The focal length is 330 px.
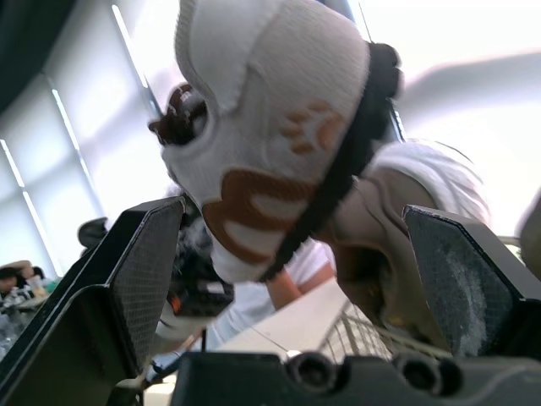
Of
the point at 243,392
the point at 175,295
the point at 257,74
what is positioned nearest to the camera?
the point at 243,392

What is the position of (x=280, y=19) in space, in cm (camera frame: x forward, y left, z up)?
(10.2, -0.3, 5.7)

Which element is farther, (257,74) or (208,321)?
(208,321)

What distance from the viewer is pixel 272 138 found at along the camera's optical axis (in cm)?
11.5

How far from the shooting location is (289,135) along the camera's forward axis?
0.11 metres

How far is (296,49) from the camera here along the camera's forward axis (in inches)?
4.09

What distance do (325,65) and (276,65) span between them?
1.6 cm

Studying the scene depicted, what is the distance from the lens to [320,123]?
11.1 cm

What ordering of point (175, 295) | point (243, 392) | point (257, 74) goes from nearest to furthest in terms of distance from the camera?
point (243, 392)
point (257, 74)
point (175, 295)

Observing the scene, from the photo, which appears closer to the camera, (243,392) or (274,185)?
(243,392)

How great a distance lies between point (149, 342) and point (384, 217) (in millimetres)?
165

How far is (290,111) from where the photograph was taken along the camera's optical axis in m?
0.11

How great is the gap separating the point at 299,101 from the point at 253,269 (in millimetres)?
80

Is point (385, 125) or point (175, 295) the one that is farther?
point (175, 295)

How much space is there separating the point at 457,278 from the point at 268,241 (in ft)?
0.26

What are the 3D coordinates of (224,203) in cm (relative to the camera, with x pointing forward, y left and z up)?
(13.2, 1.9, -0.1)

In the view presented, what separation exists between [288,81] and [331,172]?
1.39 inches

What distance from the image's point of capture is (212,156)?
0.411 ft

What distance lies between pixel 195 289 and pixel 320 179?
14.2cm

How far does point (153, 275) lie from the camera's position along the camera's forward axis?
3.12 inches

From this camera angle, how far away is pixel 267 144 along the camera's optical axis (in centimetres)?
11.7

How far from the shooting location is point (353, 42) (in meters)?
0.11

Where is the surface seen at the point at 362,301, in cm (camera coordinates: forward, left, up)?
(25.3, -7.0, -7.7)
